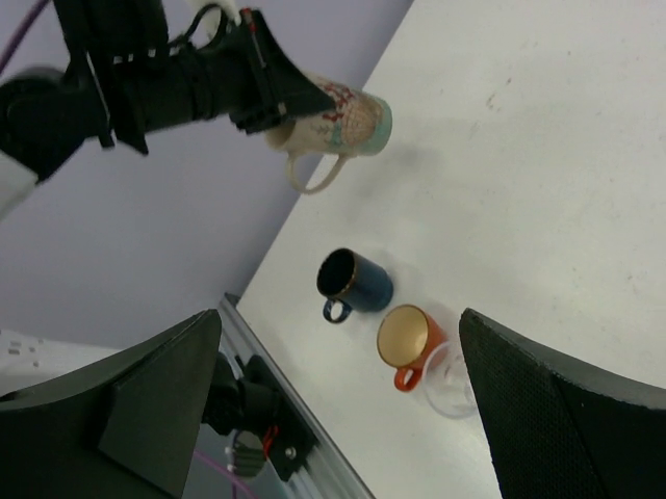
**If you convert top-origin pixel y to y-up coordinates using y' = height - y, which has the larger y', the beige mug at <352, 130> or the orange cup at <408, 335>? Format: JSON**
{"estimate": "the beige mug"}

**Would the dark blue mug at <355, 283> have a smaller row number than the beige mug at <352, 130> in an image array where row 0 is the top? Format: JSON**
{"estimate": "no"}

